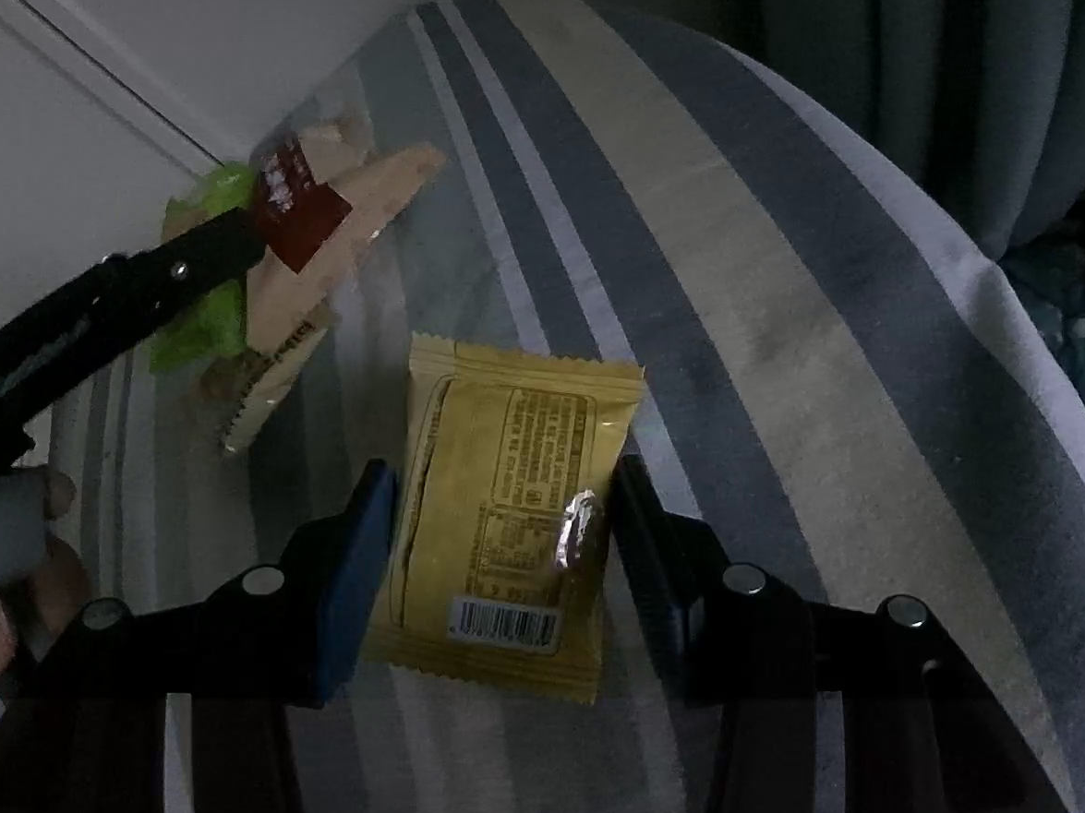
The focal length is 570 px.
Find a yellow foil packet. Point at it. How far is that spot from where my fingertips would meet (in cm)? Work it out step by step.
Where the fingertips would meet: pixel (511, 481), depth ≈ 12.9 cm
Yellow foil packet: pixel (492, 590), depth ≈ 10.4 cm
Ahead = object depth − fingertip depth = 10.4 − 12.9 = -2.5 cm
Right of the fingertips ≈ -0.4 cm
Down from the fingertips ≈ 1.6 cm
Straight-line distance = √(ahead² + right² + down²) = √((-2.5)² + (-0.4)² + 1.6²) = 3.0 cm
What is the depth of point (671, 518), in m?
0.092
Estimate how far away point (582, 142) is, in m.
0.178
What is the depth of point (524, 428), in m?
0.117
